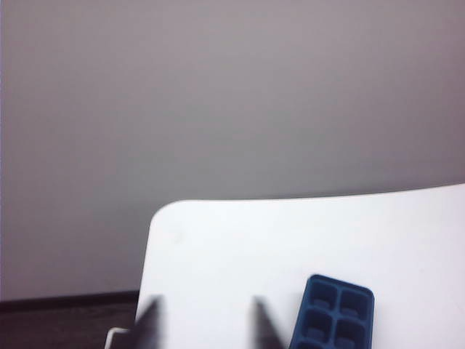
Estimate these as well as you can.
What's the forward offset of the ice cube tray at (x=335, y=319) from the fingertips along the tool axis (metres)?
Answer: 0.137 metres more.
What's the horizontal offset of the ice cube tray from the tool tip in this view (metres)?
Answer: 0.096 metres to the right to line up with the ice cube tray.
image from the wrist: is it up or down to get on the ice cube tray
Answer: It has to go down to point at the ice cube tray.
